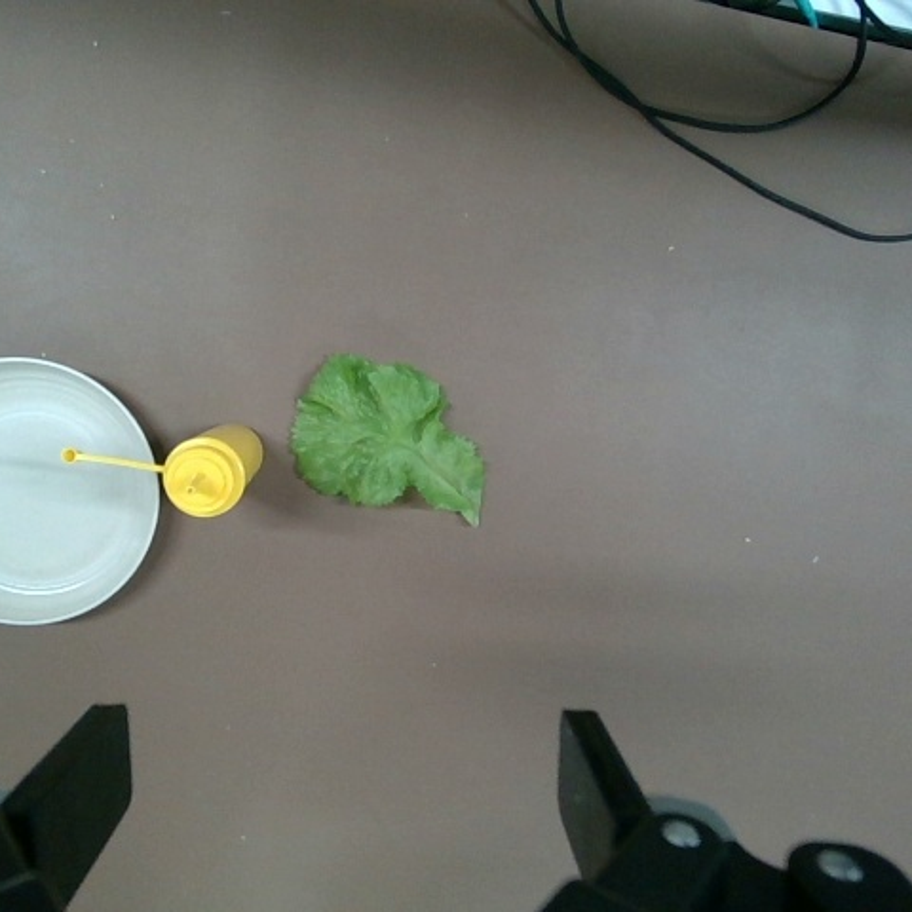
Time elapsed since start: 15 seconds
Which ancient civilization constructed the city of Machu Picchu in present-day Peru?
Machu Picchu was constructed by the Inca civilization.
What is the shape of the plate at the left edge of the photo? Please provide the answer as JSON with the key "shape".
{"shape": "round"}
left or right of the jaws: the yellow bottle @ (211, 472)
Use a full sentence.
The side of the gripper that the yellow bottle @ (211, 472) is on is the left.
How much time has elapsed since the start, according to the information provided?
The elapsed time is 15 seconds.
Determine the left-right offset of the lettuce leaf @ (386, 436) from the fingertips. Use a full sentence.
The left/right displacement of the lettuce leaf @ (386, 436) relative to the tool tip is 0.4 cm right.
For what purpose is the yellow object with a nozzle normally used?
Dispensing condiments
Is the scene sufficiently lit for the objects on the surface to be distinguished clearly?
Yes, adequately lit
